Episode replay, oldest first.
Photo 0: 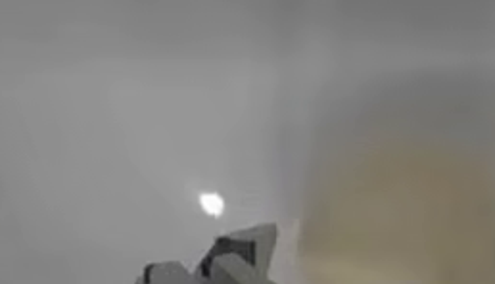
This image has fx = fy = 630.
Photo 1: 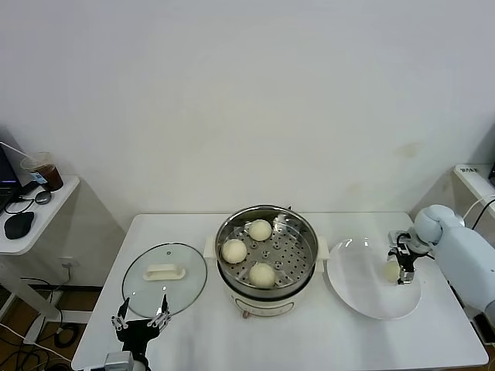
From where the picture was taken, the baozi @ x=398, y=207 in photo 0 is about 23.6 cm away.
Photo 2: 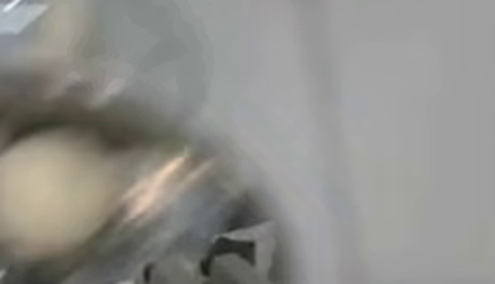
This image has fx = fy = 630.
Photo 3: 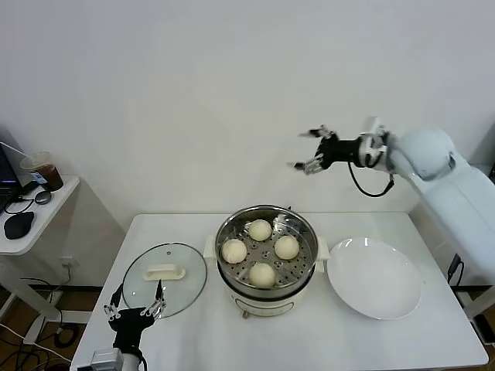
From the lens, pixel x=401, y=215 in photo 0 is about 23.6 cm away.
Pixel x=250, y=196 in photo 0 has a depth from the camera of 24.1 cm.
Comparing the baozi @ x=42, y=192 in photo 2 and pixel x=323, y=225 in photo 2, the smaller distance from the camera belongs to the baozi @ x=42, y=192 in photo 2.
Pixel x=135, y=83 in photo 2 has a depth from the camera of 73.5 cm.
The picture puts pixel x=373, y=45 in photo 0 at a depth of 22.6 cm.
